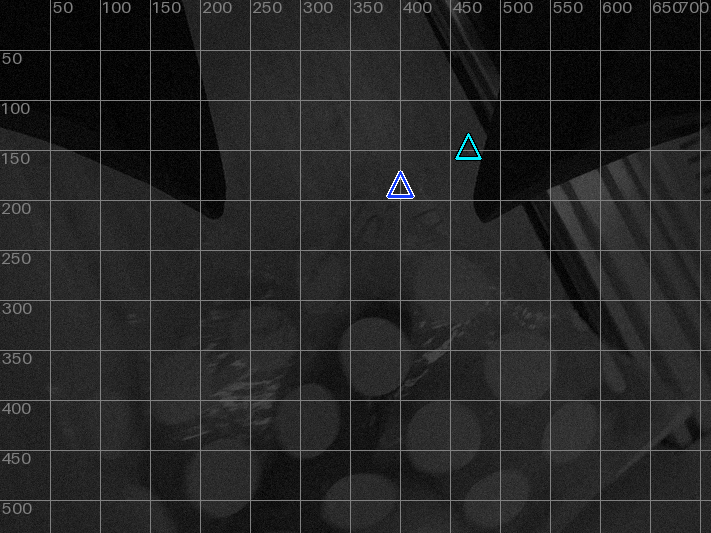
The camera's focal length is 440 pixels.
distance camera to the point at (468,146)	277 mm
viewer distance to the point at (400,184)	269 mm
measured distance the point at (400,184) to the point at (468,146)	53 mm
